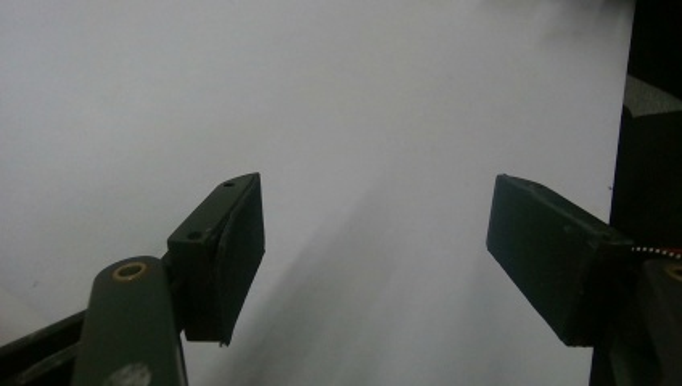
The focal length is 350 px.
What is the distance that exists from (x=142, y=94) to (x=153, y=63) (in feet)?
0.075

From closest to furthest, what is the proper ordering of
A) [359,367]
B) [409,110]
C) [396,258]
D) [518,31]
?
[359,367] < [396,258] < [409,110] < [518,31]

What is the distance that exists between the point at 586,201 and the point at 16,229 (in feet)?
0.824

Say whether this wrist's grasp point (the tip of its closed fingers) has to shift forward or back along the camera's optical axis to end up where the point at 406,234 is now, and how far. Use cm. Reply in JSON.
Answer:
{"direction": "forward", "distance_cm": 4.0}

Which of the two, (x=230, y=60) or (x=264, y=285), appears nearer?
(x=264, y=285)

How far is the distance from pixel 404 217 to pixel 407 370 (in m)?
0.062

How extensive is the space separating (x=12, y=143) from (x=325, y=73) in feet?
0.489

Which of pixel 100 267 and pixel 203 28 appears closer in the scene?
pixel 100 267

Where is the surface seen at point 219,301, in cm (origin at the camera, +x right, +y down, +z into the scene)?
(-2.4, 2.2, 6.9)

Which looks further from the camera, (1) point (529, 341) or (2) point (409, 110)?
(2) point (409, 110)

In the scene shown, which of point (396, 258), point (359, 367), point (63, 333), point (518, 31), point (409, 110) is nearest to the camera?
point (63, 333)

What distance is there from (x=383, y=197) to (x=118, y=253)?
0.109 metres

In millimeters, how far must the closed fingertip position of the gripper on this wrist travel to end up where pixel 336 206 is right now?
44

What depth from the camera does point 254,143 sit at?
166mm

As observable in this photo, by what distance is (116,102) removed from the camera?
16.7cm

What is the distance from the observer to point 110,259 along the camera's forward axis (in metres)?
0.129

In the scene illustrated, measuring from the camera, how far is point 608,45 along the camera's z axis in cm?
26.3

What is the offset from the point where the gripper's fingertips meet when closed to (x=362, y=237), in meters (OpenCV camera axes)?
(-0.001, 0.017, 0.036)

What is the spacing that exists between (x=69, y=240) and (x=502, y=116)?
21.8 cm

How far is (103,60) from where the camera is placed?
0.180 m

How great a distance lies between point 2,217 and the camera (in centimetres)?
13.1

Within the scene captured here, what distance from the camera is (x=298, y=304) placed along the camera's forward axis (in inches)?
5.09

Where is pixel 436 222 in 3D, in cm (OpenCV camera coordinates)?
(4.3, 1.3, 15.7)

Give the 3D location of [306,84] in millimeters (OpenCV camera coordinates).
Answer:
(-19, -60, 192)

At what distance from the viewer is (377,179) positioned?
0.165 meters

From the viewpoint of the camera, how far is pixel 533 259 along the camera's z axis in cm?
8.4

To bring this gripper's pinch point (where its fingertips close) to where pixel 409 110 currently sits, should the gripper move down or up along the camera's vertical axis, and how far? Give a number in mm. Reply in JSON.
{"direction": "up", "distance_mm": 48}
